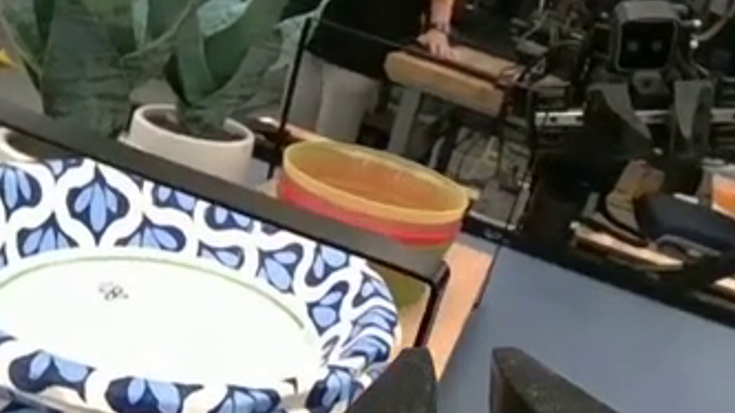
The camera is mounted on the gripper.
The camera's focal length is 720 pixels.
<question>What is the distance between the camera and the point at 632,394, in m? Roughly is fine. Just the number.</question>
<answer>0.52</answer>
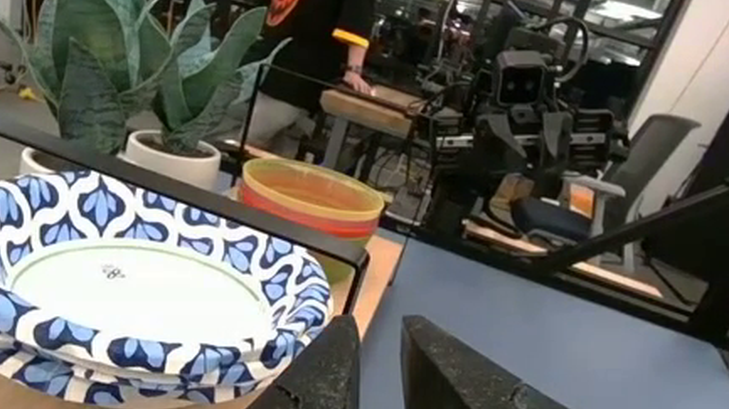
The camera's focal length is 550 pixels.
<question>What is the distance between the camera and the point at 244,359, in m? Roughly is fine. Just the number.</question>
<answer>0.22</answer>
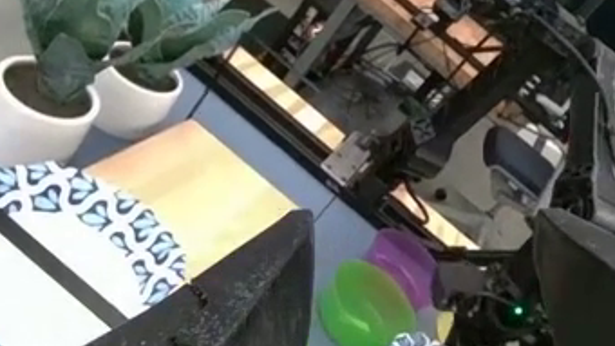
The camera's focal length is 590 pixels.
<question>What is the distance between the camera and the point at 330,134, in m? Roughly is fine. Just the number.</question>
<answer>1.02</answer>
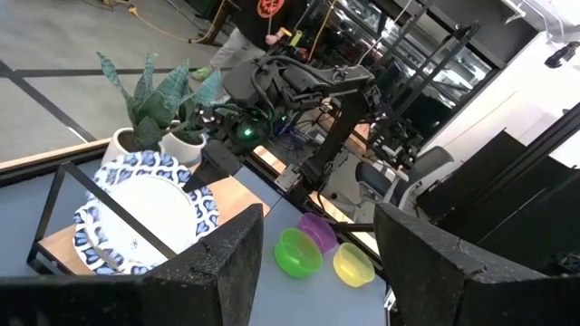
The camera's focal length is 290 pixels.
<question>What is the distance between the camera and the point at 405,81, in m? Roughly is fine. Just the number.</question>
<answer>4.24</answer>
